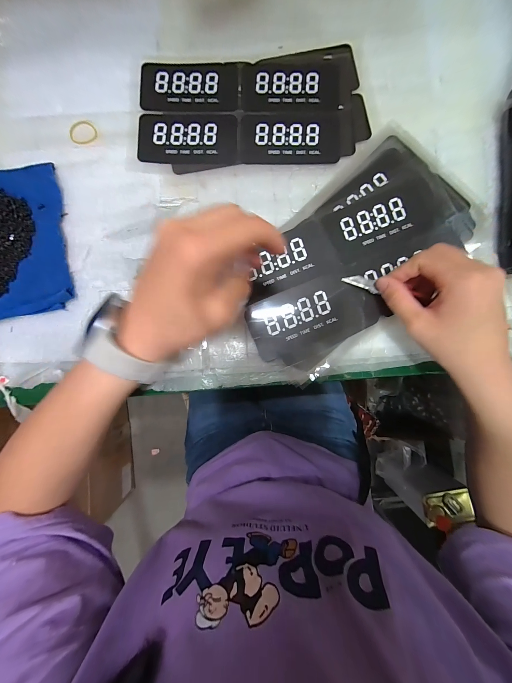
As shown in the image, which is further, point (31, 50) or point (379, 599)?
point (31, 50)

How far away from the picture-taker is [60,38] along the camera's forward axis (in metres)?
0.270

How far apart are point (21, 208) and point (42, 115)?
0.111 m

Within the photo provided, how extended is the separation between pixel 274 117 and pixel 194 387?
0.317 metres

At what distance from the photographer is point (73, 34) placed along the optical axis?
0.269m

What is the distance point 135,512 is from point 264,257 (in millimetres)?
1153

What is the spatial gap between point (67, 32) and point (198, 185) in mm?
228

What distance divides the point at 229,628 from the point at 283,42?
1.819ft

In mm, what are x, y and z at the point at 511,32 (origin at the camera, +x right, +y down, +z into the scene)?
(284, -344, 260)

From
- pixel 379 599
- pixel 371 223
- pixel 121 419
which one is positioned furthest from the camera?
pixel 121 419

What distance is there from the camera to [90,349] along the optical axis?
0.156 metres

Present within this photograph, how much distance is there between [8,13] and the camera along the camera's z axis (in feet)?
0.900

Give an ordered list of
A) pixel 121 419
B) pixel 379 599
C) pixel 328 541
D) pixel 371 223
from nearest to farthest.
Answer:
pixel 379 599, pixel 328 541, pixel 371 223, pixel 121 419

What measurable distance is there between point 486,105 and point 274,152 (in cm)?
24.4

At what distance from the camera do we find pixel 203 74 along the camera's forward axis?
0.273m

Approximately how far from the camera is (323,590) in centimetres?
18.3

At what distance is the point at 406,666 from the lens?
0.144 m

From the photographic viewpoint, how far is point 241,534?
23.2 centimetres

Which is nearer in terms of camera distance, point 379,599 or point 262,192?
point 379,599

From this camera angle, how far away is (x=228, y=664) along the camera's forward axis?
0.497ft

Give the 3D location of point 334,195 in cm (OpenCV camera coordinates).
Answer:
(8.7, -16.1, 26.1)

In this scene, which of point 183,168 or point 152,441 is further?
point 152,441

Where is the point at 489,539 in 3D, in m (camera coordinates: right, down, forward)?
(0.227, 0.192, 0.234)
